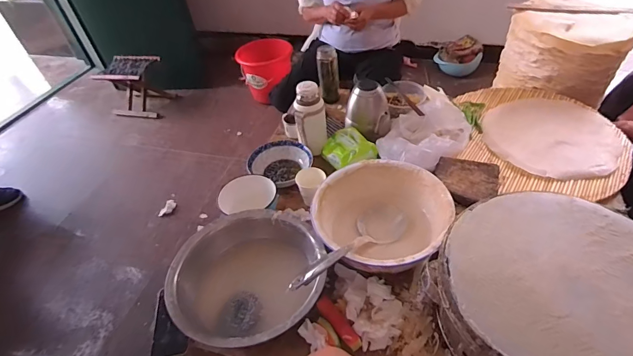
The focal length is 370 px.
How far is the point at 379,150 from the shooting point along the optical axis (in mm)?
933

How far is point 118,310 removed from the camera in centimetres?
122.4

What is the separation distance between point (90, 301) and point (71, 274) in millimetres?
169

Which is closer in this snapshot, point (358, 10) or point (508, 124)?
point (508, 124)

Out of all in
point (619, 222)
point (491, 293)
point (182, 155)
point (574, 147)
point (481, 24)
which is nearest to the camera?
point (491, 293)

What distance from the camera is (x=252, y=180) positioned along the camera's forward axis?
0.854 meters

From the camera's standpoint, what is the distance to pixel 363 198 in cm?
82.8

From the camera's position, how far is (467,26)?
6.490ft

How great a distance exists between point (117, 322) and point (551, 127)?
4.611 feet

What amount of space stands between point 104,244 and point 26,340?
361 mm

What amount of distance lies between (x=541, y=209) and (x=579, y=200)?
0.266 ft

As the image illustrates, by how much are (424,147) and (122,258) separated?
112.6cm

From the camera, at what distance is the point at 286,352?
0.663 metres

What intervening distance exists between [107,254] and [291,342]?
1.008 meters

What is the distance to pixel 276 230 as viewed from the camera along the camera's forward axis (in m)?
0.769

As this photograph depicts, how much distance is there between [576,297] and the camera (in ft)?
1.677

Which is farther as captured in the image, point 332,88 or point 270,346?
point 332,88

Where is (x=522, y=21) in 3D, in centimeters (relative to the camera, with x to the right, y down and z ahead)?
(62.4, -47.4, 111.0)

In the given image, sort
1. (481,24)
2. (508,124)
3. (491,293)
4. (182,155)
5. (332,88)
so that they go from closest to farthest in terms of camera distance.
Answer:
(491,293) → (508,124) → (332,88) → (182,155) → (481,24)

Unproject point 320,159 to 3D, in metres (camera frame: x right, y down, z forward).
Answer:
(0.012, -0.050, 1.005)

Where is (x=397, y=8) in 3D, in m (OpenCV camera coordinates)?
(0.305, -0.636, 1.404)

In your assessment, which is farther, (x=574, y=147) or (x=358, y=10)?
(x=358, y=10)

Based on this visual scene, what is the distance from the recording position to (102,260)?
4.489 feet
